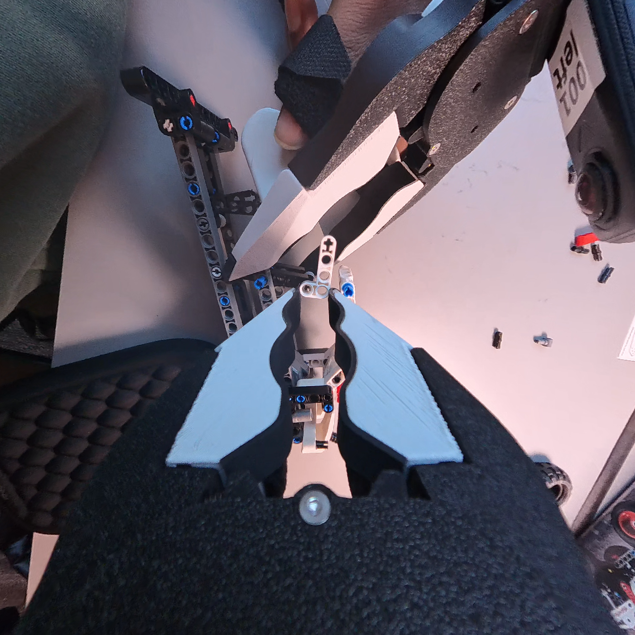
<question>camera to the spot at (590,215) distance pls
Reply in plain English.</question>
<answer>Maybe 11.2 centimetres.</answer>
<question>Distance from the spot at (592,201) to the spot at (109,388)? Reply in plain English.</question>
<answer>It's about 27.3 centimetres.</answer>
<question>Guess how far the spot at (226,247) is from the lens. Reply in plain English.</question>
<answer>Close to 15.6 centimetres.</answer>
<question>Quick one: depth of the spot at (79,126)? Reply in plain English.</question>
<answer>About 15.1 centimetres.</answer>
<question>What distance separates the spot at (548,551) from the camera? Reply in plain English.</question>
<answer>Approximately 4.9 centimetres.</answer>
